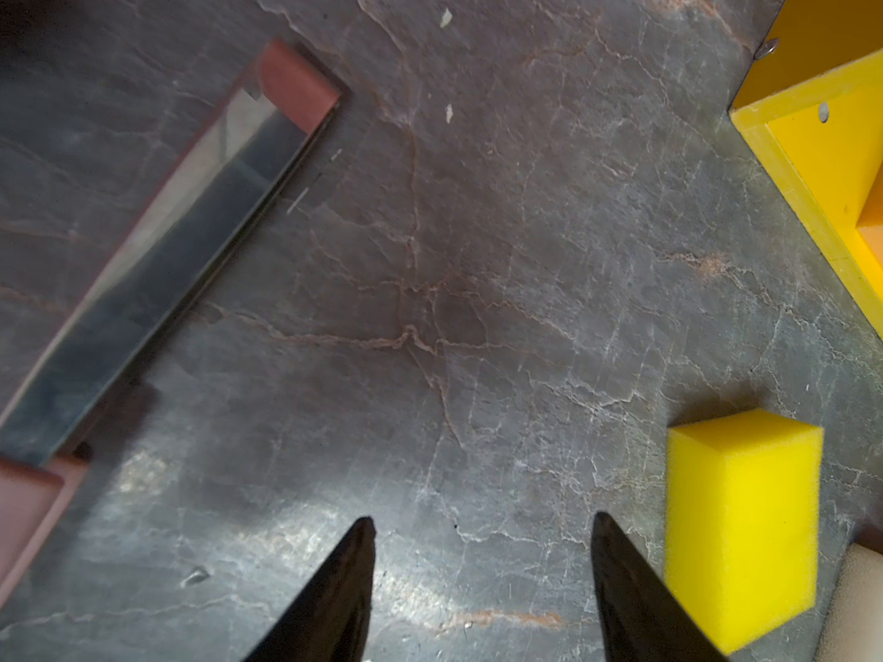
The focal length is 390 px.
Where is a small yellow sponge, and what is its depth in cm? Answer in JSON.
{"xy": [745, 459], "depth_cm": 16.2}
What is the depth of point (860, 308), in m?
0.246
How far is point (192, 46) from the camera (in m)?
0.105
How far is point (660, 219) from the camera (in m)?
0.175
